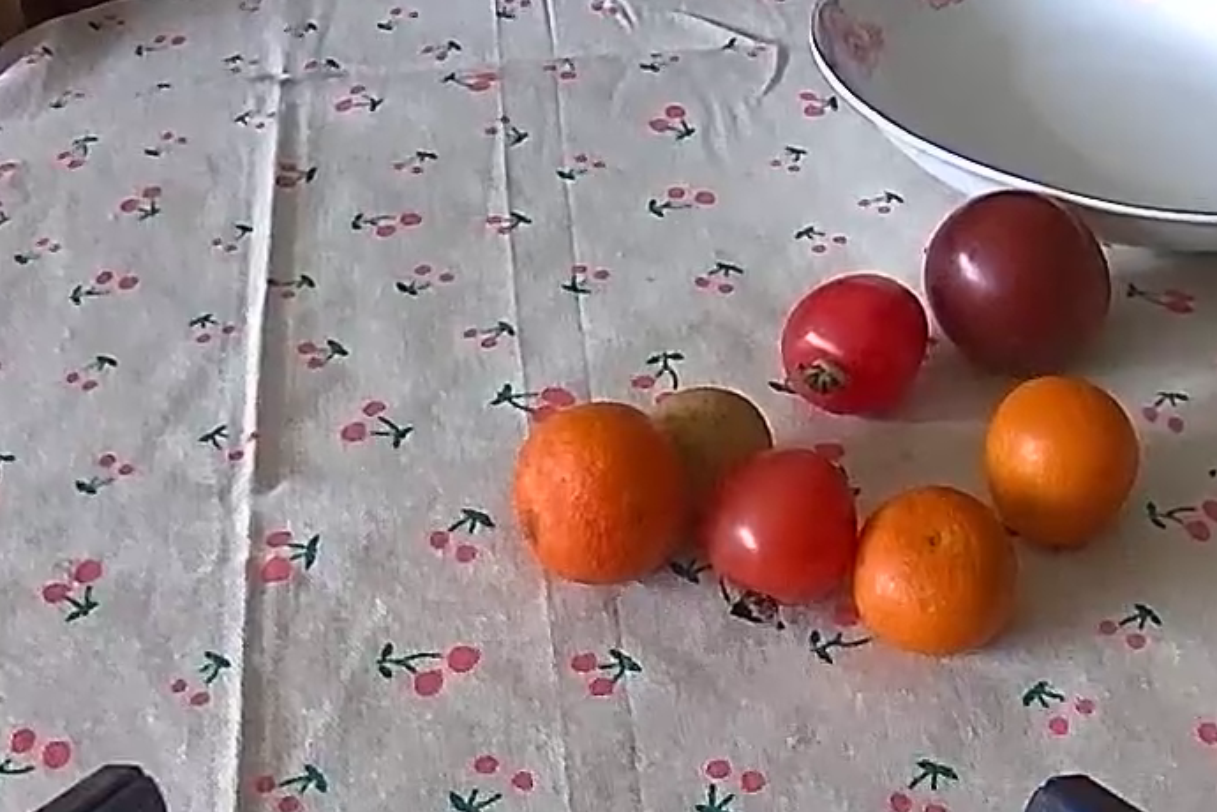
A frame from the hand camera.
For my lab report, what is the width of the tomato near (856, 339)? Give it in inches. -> 1.3
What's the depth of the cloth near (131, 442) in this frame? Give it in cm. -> 29.2
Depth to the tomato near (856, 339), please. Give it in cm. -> 27.4
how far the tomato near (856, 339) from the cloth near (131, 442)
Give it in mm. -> 165
